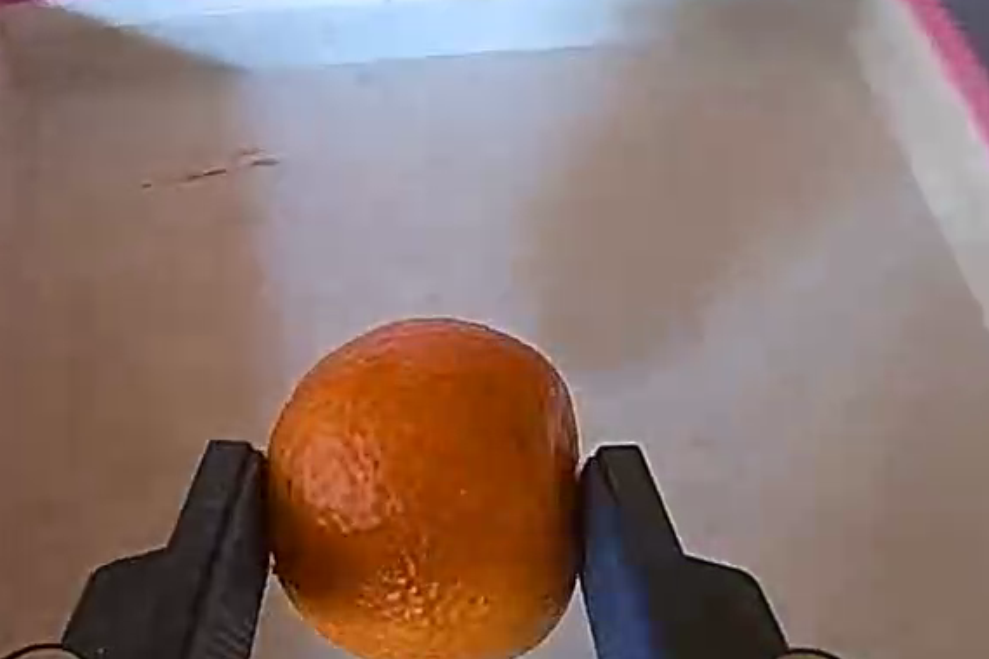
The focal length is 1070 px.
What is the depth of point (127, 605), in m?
0.083
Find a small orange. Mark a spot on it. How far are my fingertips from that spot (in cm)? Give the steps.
Where the fingertips would meet: at (415, 471), depth: about 13.1 cm
Small orange: at (430, 442), depth: about 10.4 cm
Ahead = object depth - fingertip depth = 10.4 - 13.1 = -2.7 cm
Right of the fingertips: about 0.1 cm
Down from the fingertips: about -1.0 cm
Distance = sqrt(ahead^2 + right^2 + down^2) = sqrt((-2.7)^2 + 0.1^2 + (-1.0)^2) = 2.9 cm
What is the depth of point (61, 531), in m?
0.154
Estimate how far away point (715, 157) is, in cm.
20.5
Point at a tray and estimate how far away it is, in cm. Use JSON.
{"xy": [730, 167], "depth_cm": 20.4}
